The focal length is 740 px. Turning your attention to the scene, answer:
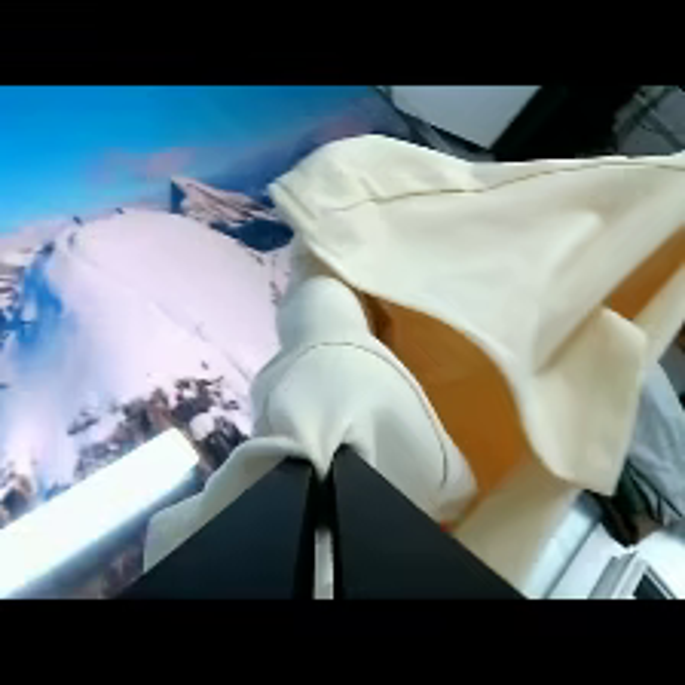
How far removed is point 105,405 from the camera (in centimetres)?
70.1

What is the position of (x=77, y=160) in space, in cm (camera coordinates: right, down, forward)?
(-27.4, -22.0, 83.4)

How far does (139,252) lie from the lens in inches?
31.66

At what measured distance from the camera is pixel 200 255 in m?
0.847

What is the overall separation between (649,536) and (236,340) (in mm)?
593

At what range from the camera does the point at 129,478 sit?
0.676 meters

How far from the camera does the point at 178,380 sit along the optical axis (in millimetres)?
753

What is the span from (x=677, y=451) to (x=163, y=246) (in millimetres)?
694

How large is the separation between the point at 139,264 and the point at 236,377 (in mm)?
163

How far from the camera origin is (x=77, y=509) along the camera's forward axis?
643mm

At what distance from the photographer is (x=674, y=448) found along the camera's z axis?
946 millimetres

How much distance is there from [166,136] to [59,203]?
0.629 ft

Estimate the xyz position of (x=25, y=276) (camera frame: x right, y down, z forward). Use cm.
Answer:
(-29.1, -7.7, 72.7)

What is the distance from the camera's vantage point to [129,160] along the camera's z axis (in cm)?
87.1

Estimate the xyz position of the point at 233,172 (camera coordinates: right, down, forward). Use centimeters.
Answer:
(-11.0, -23.3, 94.5)

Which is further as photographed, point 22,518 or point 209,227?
point 209,227

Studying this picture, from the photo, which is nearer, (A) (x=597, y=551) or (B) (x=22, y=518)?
(B) (x=22, y=518)

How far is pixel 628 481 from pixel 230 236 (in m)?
0.586

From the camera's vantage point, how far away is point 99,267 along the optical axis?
0.770m

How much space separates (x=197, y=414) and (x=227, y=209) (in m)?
0.290
